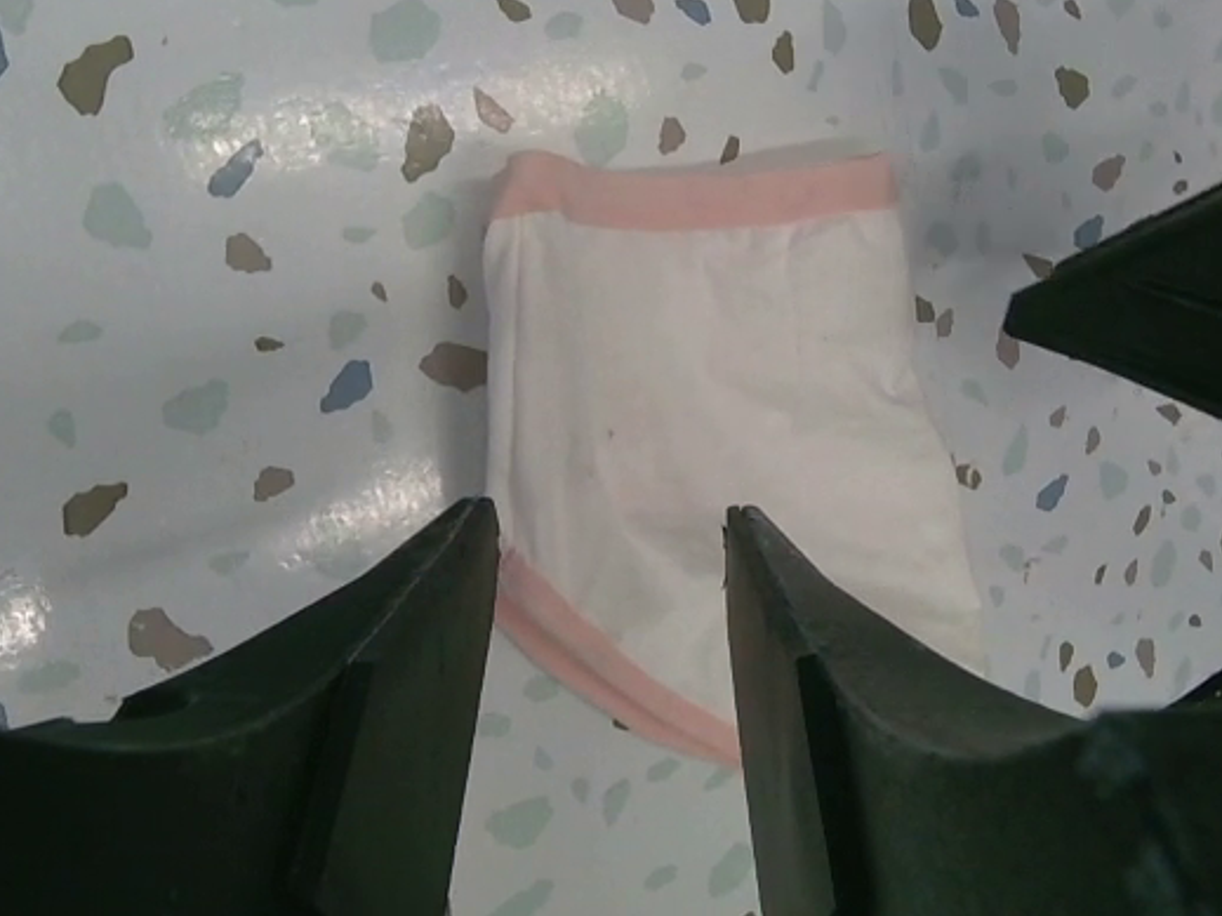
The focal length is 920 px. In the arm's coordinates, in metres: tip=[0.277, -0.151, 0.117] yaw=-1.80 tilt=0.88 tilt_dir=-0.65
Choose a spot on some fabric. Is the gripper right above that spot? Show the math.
Fabric: pixel (700, 347)
Going straight down, the gripper lands at: (445, 436)
Error right in the image ≈ 0.070 m
Error up in the image ≈ 0.023 m
Image right, in the arm's axes = (cos(yaw), sin(yaw)) = (cos(-1.80), sin(-1.80)) = (-0.227, -0.974)
Image up, in the arm's axes = (-sin(yaw), cos(yaw)) = (0.974, -0.227)
Move = error right × image right + error up × image up = 0.070 × (-0.227, -0.974) + 0.023 × (0.974, -0.227) = (0.007, -0.073) m
Target = tip + move = (0.277, -0.151) + (0.007, -0.073) = (0.284, -0.224) m
Length of the move = √(0.007² + (-0.073)²) = 0.073 m
Lined up (within 0.02 m)? 0.073 ≥ 0.02, so no
